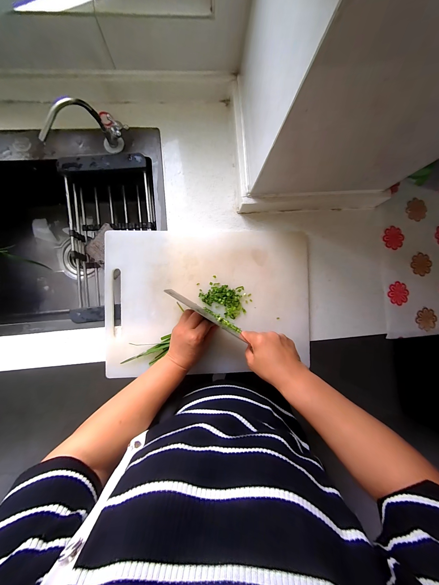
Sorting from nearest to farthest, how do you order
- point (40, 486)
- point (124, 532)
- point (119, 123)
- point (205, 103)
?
1. point (124, 532)
2. point (40, 486)
3. point (119, 123)
4. point (205, 103)

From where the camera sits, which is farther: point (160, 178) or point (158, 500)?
point (160, 178)

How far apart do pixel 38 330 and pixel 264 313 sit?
47.3cm

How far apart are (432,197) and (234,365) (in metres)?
0.634

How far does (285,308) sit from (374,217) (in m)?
0.315

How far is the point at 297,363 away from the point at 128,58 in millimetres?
642

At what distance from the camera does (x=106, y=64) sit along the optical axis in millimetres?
423

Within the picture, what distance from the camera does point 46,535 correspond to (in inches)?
7.01

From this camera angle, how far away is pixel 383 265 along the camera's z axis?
20.81 inches

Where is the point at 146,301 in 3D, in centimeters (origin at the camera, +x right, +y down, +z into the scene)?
(-15.5, 1.9, 46.0)

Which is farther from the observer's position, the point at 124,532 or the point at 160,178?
the point at 160,178

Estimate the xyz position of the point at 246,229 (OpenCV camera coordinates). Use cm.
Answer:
(6.0, -14.3, 49.3)

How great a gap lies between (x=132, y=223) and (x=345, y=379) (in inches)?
57.74

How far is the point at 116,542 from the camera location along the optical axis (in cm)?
15.9

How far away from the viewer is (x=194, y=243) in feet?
1.559

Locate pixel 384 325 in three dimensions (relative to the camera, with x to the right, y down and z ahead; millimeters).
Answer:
(403, 81, 529)

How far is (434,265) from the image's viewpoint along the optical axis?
0.529 m

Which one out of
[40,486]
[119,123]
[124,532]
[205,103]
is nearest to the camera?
[124,532]

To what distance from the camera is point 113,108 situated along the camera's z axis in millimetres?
484

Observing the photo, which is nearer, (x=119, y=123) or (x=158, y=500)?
(x=158, y=500)

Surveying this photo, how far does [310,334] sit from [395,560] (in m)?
0.350

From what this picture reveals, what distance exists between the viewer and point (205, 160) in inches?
19.92

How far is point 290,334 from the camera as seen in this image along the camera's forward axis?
0.492 metres
